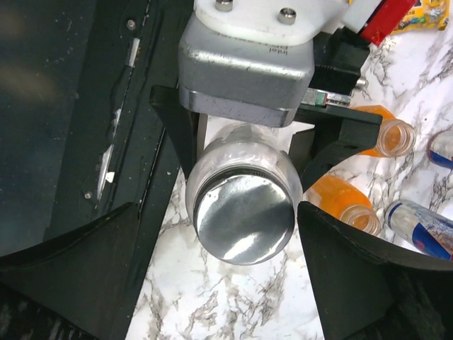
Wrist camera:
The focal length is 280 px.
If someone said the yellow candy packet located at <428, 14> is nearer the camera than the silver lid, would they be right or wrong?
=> Wrong.
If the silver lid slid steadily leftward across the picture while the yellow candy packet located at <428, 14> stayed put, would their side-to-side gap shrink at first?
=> No.
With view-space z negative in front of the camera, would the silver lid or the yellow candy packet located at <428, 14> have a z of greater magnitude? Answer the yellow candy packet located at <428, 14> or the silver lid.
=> The yellow candy packet.
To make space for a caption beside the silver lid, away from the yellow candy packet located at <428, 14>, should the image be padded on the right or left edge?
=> Left.
